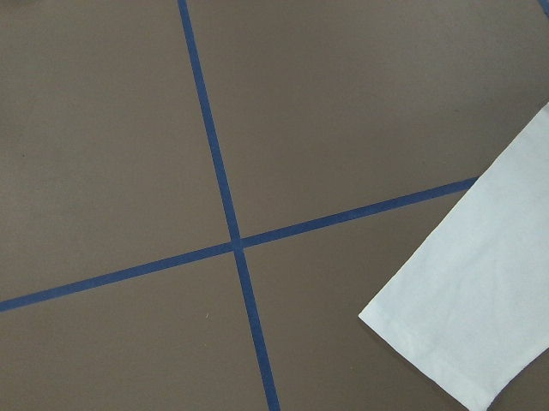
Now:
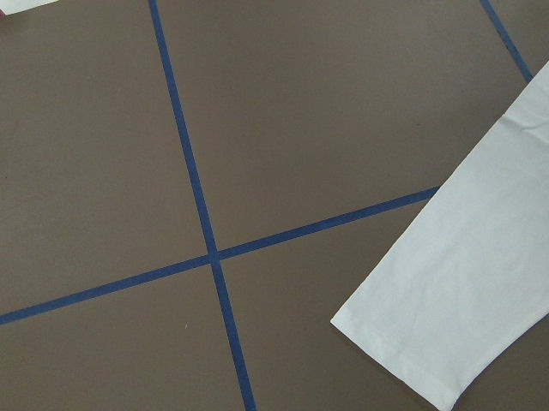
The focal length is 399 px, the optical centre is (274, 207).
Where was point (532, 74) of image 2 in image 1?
out of view
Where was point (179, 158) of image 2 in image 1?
[202, 140]
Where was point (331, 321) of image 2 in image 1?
[359, 316]
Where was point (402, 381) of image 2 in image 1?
[433, 381]
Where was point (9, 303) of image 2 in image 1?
[26, 285]
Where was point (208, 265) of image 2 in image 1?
[231, 253]
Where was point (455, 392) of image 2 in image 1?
[489, 394]
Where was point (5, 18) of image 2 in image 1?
out of view
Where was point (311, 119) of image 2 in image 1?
[342, 102]
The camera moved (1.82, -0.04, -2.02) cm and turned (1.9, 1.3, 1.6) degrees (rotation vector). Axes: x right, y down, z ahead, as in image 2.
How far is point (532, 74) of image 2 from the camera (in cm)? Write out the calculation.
Same point in image 1: out of view, so can't triangulate
Depth by eye ≈ 46.0 cm
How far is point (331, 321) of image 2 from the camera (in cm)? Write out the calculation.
Same point in image 1: (359, 316)
Lens distortion: small
Corrected for the turn = (359, 316) rotated by (-1.9, -1.3, -1.6) degrees = (354, 327)
Shift in x = 354 − 331 = 23 px
Pixels from centre = 354 − 274 = 80 px
Depth = (focal length × move right − pixels from centre × move ahead) ÷ shift = (399 × 1.82 − 80 × (-2.02)) ÷ 23 = (726.18 − (-161.6)) ÷ 23 = 887.78 ÷ 23 = 38.6 cm
